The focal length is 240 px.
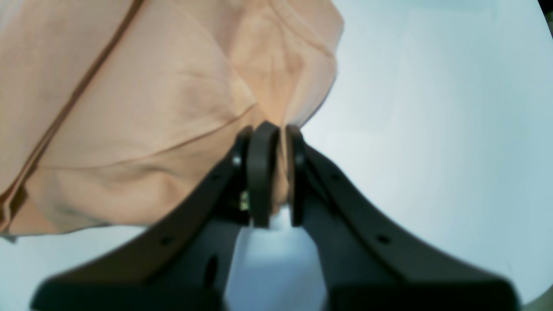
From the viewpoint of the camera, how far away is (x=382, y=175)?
137 mm

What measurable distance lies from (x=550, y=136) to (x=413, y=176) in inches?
3.39

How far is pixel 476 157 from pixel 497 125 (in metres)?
0.024

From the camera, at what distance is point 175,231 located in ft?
0.206

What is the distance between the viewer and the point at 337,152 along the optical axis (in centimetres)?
13.8

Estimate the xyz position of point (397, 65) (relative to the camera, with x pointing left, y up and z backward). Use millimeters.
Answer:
(-71, 53, -140)

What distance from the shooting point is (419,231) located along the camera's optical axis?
5.29 inches

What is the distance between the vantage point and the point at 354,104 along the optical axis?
13.9 centimetres

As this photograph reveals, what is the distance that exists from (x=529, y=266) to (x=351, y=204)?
0.482 feet

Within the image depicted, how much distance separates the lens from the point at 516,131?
138mm

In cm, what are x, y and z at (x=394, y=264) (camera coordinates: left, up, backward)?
(-2.5, -2.3, -5.0)

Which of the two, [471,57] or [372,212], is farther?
[471,57]

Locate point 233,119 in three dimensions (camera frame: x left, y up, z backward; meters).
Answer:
(0.022, 0.019, -0.122)

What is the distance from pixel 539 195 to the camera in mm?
136

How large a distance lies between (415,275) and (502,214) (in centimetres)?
13.5

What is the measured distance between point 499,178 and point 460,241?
0.044 meters

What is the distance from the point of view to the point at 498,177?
0.136 meters

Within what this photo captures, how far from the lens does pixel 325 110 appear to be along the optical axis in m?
0.140

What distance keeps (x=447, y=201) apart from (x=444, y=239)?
0.070 ft

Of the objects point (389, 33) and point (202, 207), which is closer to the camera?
point (202, 207)

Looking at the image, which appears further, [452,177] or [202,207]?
[452,177]
